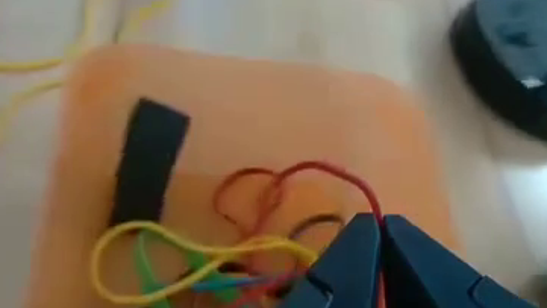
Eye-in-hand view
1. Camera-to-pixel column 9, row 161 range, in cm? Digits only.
21.4
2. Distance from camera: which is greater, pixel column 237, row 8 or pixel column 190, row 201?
pixel column 237, row 8
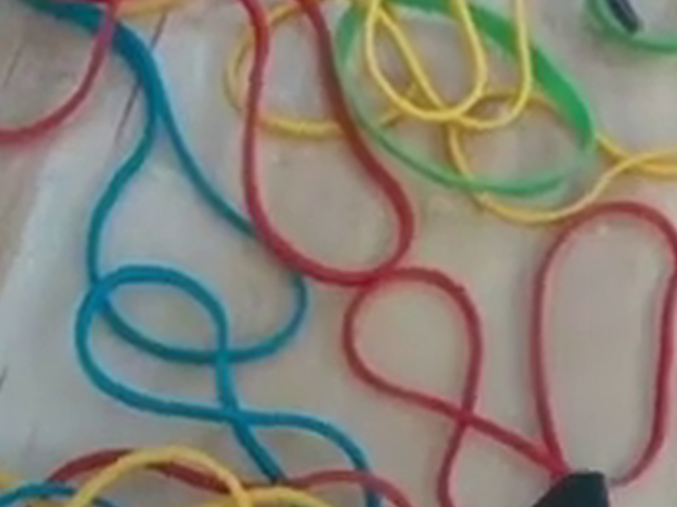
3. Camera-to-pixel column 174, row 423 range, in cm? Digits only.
21.4
